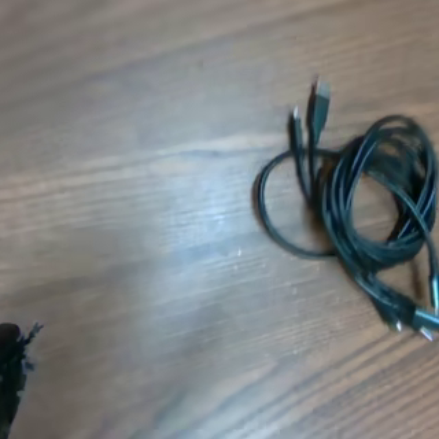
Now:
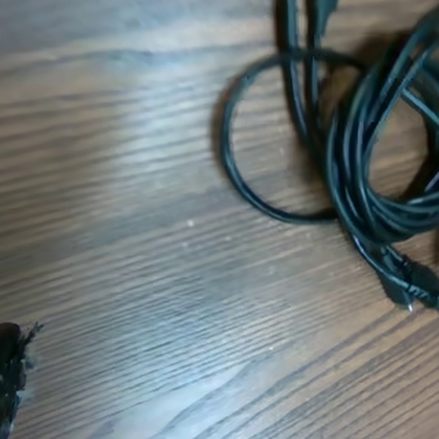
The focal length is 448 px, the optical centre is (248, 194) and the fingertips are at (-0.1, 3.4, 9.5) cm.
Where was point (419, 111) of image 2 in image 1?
[383, 184]
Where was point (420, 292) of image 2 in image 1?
[400, 309]
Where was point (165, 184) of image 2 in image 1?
[223, 228]
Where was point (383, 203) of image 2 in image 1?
[364, 241]
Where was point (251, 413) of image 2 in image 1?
[282, 406]
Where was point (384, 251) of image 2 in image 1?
[372, 280]
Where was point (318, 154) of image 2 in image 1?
[319, 211]
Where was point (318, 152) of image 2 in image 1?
[321, 211]
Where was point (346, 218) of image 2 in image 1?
[341, 252]
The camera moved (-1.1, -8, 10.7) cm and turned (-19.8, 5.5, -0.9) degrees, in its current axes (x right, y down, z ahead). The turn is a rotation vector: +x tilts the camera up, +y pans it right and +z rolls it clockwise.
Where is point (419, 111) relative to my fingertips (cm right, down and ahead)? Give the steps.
In image 1: (383, 184)
Lens distortion: small
Without the rotation = (383, 184) rotated by (19.8, -5.5, 0.9) degrees = (346, 26)
Shift in y = 26 - 111 = -85 px
Pixels from centre = 26 - 194 = -168 px
Depth = (focal length * move down - pixels from centre * move ahead) / shift = (448 * (-8) - (-168) * 10.7) / (-85) = (-3584 - (-1797.6)) / (-85) = -1786.4 / (-85) = 21.0 cm
Right of the camera = (x - centre x) * depth / focal length = (419 - 248) * 21.0 / 448 = 8.0 cm
Down from the camera = (y - centre y) * depth / focal length = (111 - 194) * 21.0 / 448 = -3.9 cm
From the fingertips = (right, down, depth) - fingertips = (8.0, -3.9, 21.0) - (-0.1, 3.4, 9.5) = (8.1, -7.3, 11.5) cm
Between the fingers? no
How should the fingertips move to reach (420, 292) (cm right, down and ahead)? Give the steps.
In image 1: (400, 309)
Lens distortion: small
Without the rotation = (400, 309) rotated by (19.8, -5.5, 0.9) degrees = (349, 153)
Shift in y = 153 - 292 = -139 px
Pixels from centre = 153 - 194 = -41 px
Depth = (focal length * move down - pixels from centre * move ahead) / shift = (448 * (-8) - (-41) * 10.7) / (-139) = (-3584 - (-438.7)) / (-139) = -3145.3 / (-139) = 22.6 cm
Right of the camera = (x - centre x) * depth / focal length = (420 - 248) * 22.6 / 448 = 8.7 cm
Down from the camera = (y - centre y) * depth / focal length = (292 - 194) * 22.6 / 448 = 4.9 cm
From the fingertips = (right, down, depth) - fingertips = (8.7, 4.9, 22.6) - (-0.1, 3.4, 9.5) = (8.8, 1.5, 13.1) cm
Between the fingers? no
